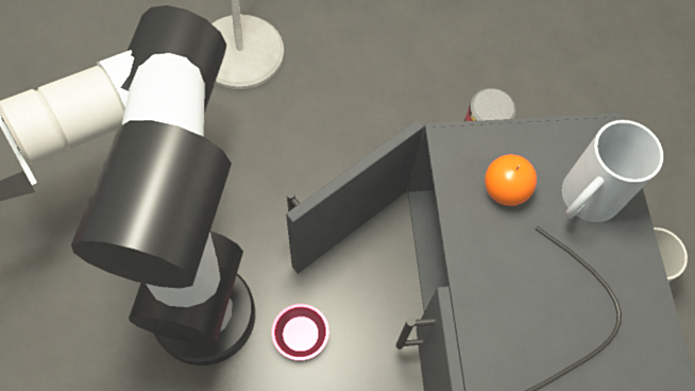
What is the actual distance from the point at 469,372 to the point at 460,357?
0.061 ft

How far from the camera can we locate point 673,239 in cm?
95.7

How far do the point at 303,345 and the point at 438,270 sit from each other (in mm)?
223

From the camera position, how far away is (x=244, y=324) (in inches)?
37.45

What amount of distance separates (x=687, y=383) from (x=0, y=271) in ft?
2.967

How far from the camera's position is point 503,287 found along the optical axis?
2.666 ft

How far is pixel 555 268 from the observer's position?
2.706 ft

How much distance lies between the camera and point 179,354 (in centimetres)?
93.2

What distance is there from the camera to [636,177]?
823 mm

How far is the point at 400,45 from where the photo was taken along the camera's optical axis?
3.916 feet

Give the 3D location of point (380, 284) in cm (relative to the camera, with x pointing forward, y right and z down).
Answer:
(101.8, 4.9, 12.9)

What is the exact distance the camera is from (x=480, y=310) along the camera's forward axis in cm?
80.0

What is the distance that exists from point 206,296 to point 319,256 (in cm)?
25.2

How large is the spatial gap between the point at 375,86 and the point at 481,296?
0.471 meters

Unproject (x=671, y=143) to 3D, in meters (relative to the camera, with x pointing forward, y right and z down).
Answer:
(1.134, 0.528, -0.084)

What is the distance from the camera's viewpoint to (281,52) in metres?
1.158

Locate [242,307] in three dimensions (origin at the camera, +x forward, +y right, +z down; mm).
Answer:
(961, -142, 152)
